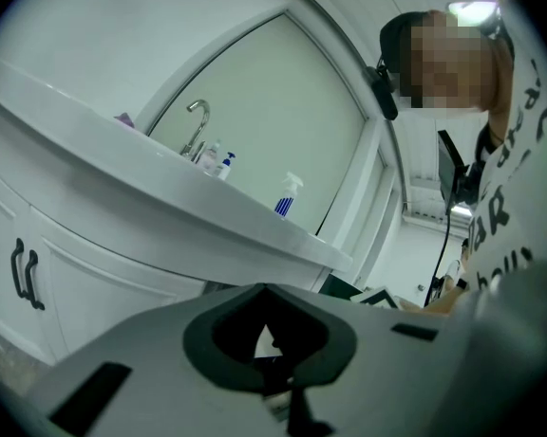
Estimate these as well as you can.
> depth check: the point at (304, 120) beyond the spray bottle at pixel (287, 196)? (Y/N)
Y
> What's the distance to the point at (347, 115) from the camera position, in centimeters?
126.1 cm
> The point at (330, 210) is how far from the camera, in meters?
1.441 m
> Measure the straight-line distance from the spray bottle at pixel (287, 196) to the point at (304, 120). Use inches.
31.3 in
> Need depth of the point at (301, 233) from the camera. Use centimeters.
23.1 cm
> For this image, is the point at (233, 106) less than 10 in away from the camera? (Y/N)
N
